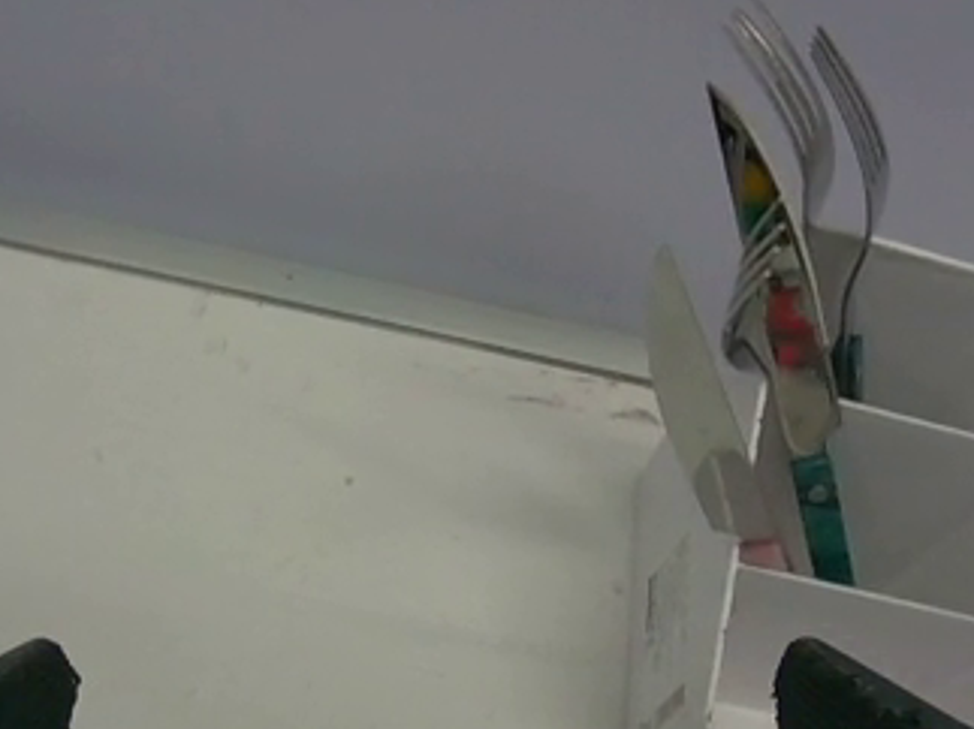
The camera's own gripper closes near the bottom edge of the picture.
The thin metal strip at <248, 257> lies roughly 366 mm from the fingertips.
